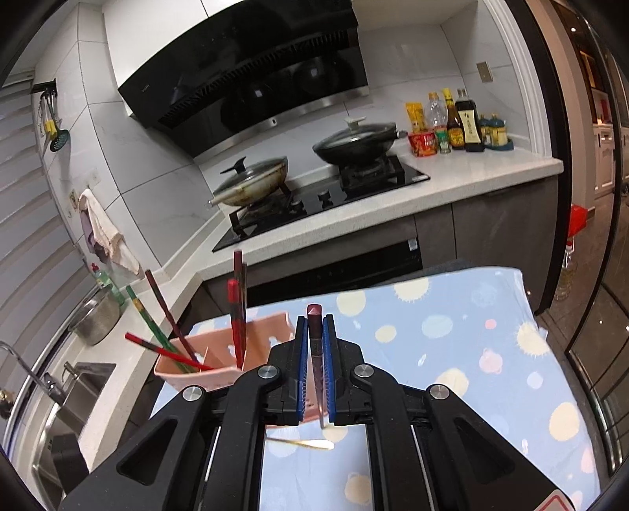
1. How far away does the spot at pixel (313, 431) sit from the point where this was shot, in m?
0.257m
2. How far away does the spot at pixel (403, 254) sit from the point where this was shot, in m?
0.679m
3. How far away does the spot at pixel (333, 109) sit from the point where this was shot, in m?
0.949m
4. How far away does the spot at pixel (428, 377) sit from the point where this was shot, in m?
0.263m
5. How far away does the spot at pixel (512, 252) sit from the point where this was shot, in m?
0.648m
